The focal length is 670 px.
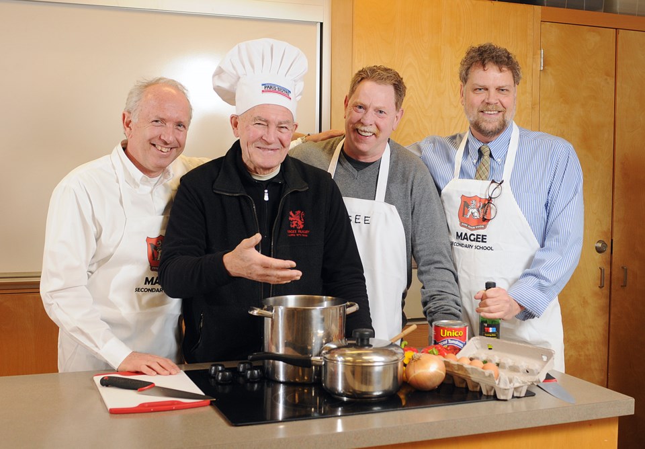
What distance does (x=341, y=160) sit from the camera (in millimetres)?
2094

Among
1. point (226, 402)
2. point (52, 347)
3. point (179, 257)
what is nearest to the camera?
point (226, 402)

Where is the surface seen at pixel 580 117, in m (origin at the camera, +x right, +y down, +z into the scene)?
(1.24, -0.51, 3.22)

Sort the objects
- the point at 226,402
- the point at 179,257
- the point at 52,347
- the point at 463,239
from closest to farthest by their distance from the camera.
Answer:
the point at 226,402 → the point at 179,257 → the point at 463,239 → the point at 52,347

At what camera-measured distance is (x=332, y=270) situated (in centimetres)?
177

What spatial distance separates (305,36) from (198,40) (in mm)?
463

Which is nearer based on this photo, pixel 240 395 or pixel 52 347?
pixel 240 395

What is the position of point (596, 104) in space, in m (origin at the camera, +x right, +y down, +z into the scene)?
(1.33, -0.58, 3.24)

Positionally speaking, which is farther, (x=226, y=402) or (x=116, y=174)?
(x=116, y=174)

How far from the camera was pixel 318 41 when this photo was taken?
294 cm

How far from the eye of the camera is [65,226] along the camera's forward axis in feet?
5.44

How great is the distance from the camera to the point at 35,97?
8.80ft

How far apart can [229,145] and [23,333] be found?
113 centimetres

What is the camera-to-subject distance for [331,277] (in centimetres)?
178

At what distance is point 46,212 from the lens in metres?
2.72

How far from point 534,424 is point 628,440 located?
2.44 metres

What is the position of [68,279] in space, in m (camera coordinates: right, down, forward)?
(-0.62, 0.13, 1.62)

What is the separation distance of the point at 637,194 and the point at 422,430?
2.54 m

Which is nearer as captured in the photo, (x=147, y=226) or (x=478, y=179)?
(x=147, y=226)

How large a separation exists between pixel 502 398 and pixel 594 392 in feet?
0.75

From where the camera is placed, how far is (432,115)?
9.89ft

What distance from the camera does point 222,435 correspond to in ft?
3.68

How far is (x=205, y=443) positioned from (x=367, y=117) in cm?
116
